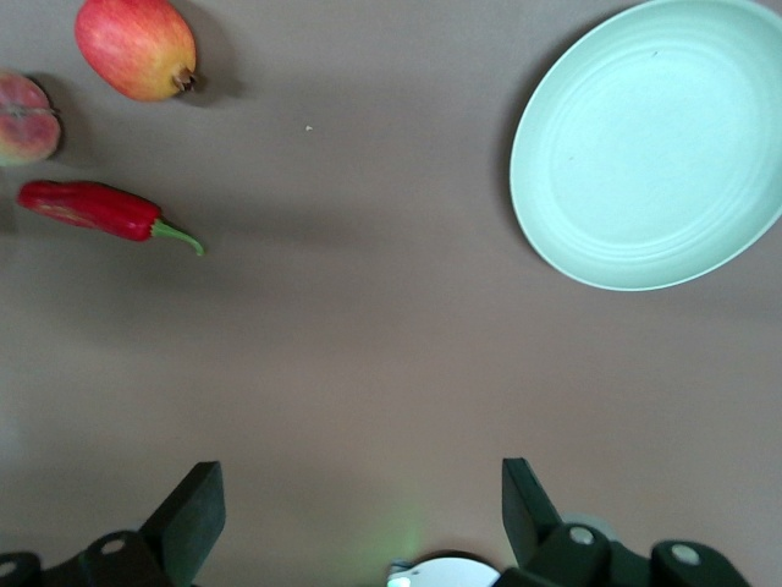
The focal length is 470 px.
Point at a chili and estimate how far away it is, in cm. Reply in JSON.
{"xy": [91, 208], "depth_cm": 42.4}
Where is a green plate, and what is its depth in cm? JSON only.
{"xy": [653, 141], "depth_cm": 37.7}
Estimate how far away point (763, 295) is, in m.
0.43
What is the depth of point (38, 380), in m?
0.57
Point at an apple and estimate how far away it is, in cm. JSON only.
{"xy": [136, 45], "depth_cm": 33.2}
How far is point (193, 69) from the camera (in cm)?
37.4
